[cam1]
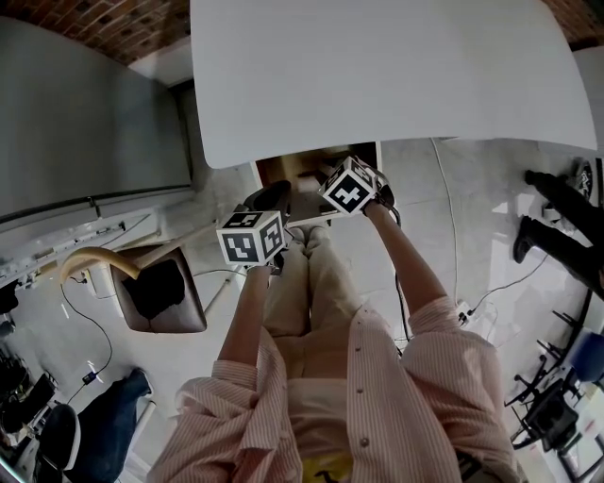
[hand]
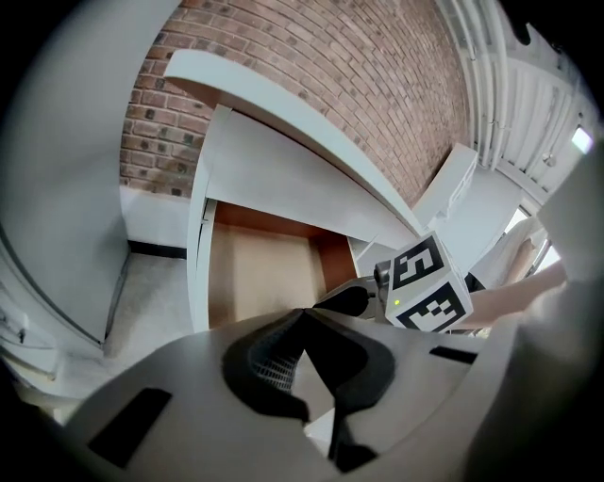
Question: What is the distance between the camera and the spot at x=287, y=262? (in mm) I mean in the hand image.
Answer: 322 millimeters

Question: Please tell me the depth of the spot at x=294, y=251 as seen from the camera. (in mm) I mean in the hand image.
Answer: 350 millimeters

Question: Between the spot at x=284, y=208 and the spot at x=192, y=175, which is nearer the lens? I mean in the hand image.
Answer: the spot at x=284, y=208

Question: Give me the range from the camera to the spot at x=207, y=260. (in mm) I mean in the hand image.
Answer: 134 millimeters

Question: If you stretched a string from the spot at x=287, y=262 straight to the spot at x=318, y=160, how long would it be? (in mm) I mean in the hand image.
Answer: 239 millimeters

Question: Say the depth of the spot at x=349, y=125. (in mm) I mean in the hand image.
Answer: 598 millimeters

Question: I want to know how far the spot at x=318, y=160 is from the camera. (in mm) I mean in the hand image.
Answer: 126 millimeters

